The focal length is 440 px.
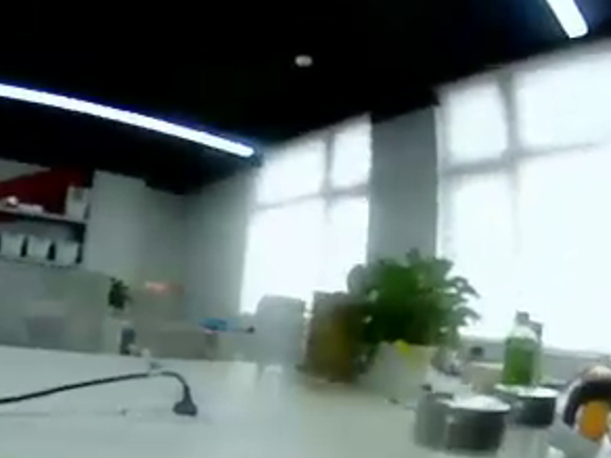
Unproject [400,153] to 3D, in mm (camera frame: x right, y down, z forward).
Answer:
(770, -597, 3385)

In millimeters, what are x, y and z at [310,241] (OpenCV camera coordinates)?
(48, 112, 4011)

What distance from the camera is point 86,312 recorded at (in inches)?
53.63

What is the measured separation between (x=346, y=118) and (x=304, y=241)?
1206mm

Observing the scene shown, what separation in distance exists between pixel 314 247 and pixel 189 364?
114.26 inches

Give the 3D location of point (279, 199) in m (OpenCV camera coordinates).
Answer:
(-0.263, -0.299, 4.495)

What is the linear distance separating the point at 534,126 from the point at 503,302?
1.122 metres

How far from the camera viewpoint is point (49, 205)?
4.657 meters

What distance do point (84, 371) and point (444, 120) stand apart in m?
2.994

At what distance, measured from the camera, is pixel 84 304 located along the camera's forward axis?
1.370 metres

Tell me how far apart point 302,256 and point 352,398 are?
315.2cm

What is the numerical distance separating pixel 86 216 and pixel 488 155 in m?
4.480

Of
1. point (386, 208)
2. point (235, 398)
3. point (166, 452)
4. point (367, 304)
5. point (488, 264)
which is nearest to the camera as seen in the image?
point (166, 452)

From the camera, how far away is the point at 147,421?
1.606 ft

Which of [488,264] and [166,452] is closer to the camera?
[166,452]

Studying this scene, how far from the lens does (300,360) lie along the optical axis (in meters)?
1.181

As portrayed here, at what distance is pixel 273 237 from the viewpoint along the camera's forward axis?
174.99 inches

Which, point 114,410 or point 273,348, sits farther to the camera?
point 273,348

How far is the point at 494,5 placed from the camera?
97.32 inches

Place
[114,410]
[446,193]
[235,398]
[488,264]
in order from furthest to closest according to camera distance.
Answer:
[446,193] → [488,264] → [235,398] → [114,410]

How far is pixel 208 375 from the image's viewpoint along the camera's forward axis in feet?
3.151

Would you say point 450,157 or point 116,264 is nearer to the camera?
point 450,157

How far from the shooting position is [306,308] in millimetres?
1223
